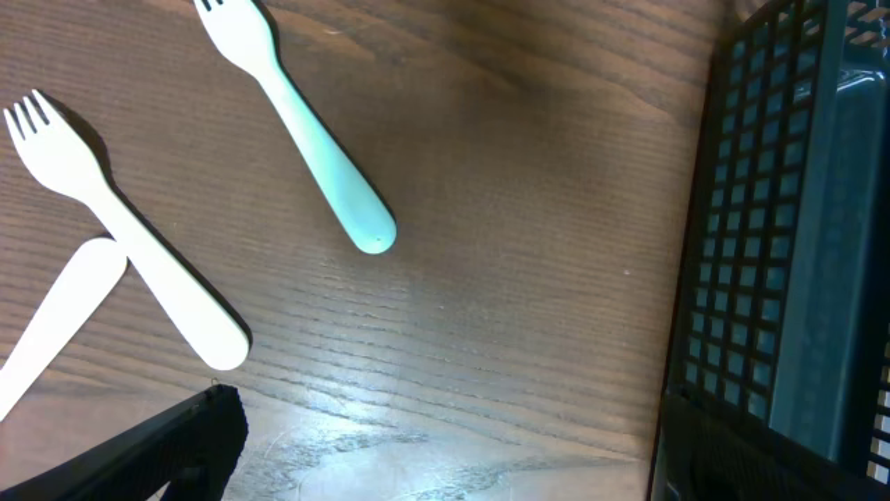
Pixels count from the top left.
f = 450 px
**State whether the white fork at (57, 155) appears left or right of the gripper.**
I'm going with left.

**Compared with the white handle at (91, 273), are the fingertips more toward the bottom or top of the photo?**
The fingertips are nearer the bottom of the photo than the white handle at (91, 273).

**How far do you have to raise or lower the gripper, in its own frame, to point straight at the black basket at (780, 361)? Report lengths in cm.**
The up/down offset of the black basket at (780, 361) from the tool axis, in the tool frame, is 3.3 cm down.

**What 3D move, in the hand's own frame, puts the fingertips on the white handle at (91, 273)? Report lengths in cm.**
Move the gripper 16.9 cm left, 3.0 cm down and 11.4 cm forward.

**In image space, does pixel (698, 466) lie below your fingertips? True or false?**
True.

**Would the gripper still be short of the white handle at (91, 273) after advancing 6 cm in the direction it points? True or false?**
True.

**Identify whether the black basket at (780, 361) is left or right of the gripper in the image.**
My answer: right.

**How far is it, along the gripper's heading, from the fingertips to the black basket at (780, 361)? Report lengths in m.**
0.056 m more.

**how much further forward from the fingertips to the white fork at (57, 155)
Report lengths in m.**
About 0.133 m.

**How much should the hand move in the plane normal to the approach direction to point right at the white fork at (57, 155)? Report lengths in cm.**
The in-plane displacement from the gripper axis to the white fork at (57, 155) amounts to 18.0 cm left and 2.1 cm up.

